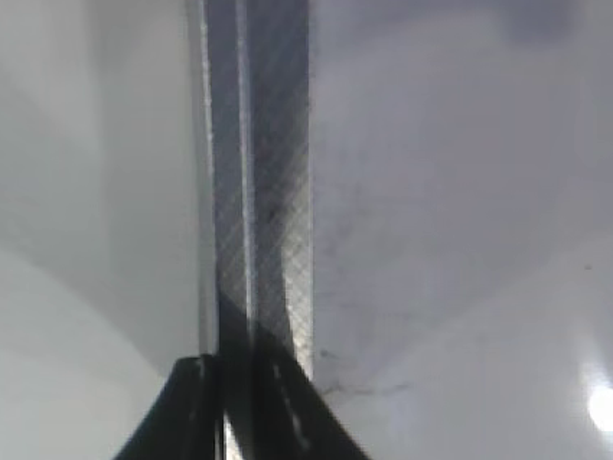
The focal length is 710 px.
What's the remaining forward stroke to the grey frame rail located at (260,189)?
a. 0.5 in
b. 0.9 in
a

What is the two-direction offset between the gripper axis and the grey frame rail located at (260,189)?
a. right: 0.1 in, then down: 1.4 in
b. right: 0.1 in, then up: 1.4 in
b

